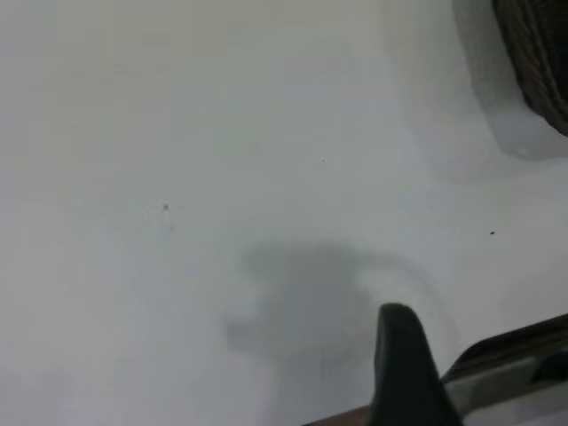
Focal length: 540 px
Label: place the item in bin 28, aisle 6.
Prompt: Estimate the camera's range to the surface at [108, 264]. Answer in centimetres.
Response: 51.1

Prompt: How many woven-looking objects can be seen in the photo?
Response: There is one woven-looking object.

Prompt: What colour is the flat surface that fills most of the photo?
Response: The surface is a greyish white.

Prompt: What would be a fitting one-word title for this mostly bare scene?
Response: Emptiness

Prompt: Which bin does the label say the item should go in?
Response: Bin 28

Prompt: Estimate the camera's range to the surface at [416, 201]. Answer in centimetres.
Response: 49.5

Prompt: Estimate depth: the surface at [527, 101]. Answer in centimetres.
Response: 48.9

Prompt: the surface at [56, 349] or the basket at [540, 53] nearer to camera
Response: basket at [540, 53]

